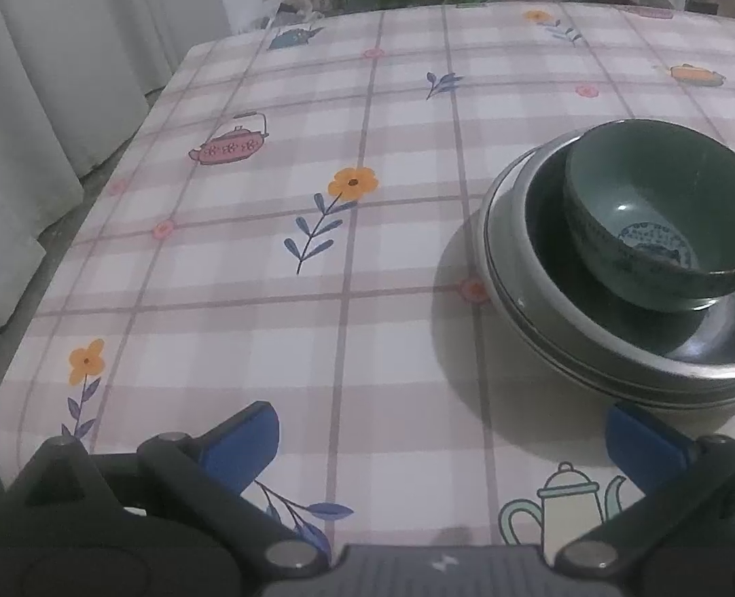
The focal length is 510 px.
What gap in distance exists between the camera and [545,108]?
15.04 inches

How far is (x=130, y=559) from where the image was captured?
5.7 centimetres

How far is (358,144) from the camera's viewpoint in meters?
0.388

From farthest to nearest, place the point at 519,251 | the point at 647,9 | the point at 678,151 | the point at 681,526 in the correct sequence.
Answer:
the point at 647,9, the point at 678,151, the point at 519,251, the point at 681,526

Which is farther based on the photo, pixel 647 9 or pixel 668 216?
pixel 647 9

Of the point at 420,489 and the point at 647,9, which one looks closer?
the point at 420,489

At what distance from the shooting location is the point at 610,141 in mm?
247

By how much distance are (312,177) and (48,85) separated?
49.15 inches

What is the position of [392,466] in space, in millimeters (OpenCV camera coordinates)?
(11, 79, 230)

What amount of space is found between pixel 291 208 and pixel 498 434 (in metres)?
0.212

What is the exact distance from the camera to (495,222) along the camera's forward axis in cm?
24.4

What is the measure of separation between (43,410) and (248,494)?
166 millimetres

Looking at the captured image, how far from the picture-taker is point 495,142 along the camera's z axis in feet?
1.186

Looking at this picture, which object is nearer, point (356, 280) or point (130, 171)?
point (356, 280)

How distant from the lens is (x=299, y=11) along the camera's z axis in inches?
68.14

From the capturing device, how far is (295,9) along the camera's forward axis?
173.9cm

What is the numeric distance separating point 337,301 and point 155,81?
1.718m

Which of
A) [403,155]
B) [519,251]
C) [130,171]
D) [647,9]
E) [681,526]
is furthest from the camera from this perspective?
[647,9]

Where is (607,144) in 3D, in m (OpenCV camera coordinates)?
(0.130, -0.085, 0.246)

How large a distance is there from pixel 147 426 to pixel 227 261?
4.86 inches

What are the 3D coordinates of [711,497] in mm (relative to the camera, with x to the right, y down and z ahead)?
(55, 34, 65)

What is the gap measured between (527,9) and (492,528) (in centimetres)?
57.1

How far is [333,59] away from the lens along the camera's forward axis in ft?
1.614
